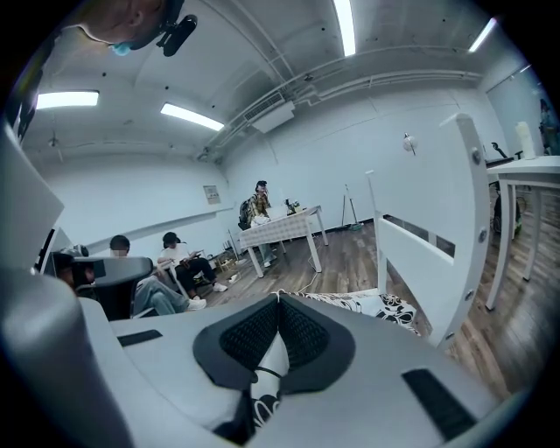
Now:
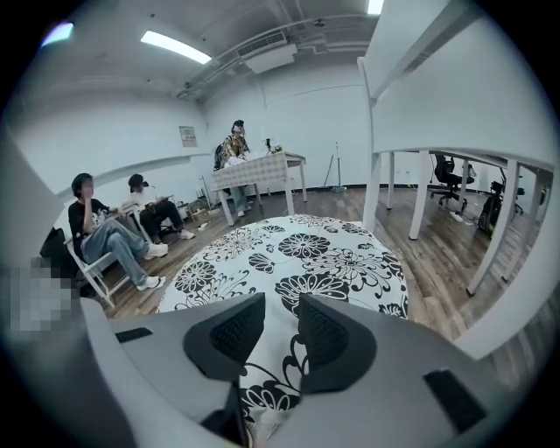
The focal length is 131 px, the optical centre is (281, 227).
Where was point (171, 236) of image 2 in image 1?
[205, 288]
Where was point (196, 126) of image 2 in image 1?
[218, 184]
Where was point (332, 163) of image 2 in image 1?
[345, 203]
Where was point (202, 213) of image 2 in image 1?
[230, 264]
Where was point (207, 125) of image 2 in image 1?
[228, 183]
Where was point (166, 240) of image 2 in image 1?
[200, 291]
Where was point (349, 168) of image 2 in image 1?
[362, 206]
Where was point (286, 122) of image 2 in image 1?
[297, 173]
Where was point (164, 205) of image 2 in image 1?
[197, 260]
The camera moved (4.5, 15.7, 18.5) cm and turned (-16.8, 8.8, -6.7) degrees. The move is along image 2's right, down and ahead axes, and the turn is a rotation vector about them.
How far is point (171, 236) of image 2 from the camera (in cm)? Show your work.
Same point in image 1: (205, 288)
Lens distortion: too large to triangulate
Estimated depth ≈ 191.9 cm
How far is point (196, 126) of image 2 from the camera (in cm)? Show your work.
Same point in image 1: (218, 184)
Lens distortion: too large to triangulate
Estimated depth ≈ 253.2 cm
